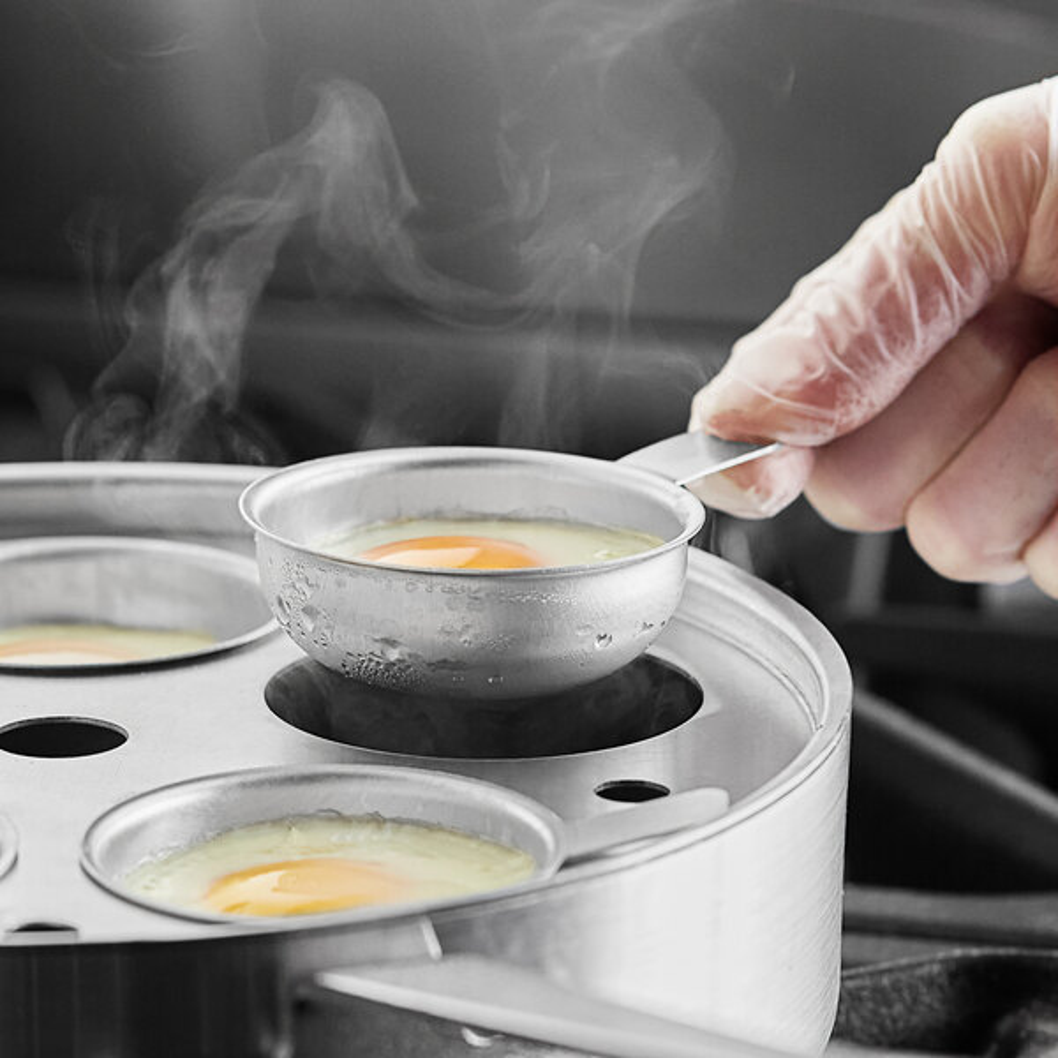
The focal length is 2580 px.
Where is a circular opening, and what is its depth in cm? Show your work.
Pixel: (487, 723)
Edge pixels: (275, 713), (699, 706)
Span in the image = √((699 − 275)² + (713 − 706)²) = 424 px
True span ≈ 8.0 cm
Distance from the camera = focal length × true span ÷ span in the image = 2580 × 8.0 ÷ 424 = 48.7 cm
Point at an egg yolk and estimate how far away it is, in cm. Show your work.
Pixel: (302, 887)
Edge pixels: (205, 896), (402, 882)
Span in the image = √((402 − 205)² + (896 − 882)²) = 197 px
True span ≈ 3.1 cm
Distance from the camera = focal length × true span ÷ span in the image = 2580 × 3.1 ÷ 197 = 40.6 cm
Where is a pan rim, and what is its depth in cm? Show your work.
Pixel: (471, 457)
Edge pixels: (238, 499), (704, 514)
Span in the image = √((704 − 238)² + (514 − 499)²) = 466 px
True span ≈ 8.8 cm
Distance from the camera = focal length × true span ÷ span in the image = 2580 × 8.8 ÷ 466 = 48.7 cm
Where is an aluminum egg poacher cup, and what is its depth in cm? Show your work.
Pixel: (367, 797)
Edge pixels: (87, 834), (727, 808)
Span in the image = √((727 − 87)² + (834 − 808)²) = 641 px
True span ≈ 10.4 cm
Distance from the camera = focal length × true span ÷ span in the image = 2580 × 10.4 ÷ 641 = 41.9 cm
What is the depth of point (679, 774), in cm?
44.6
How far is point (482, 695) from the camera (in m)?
0.46
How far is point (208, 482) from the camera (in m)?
0.55
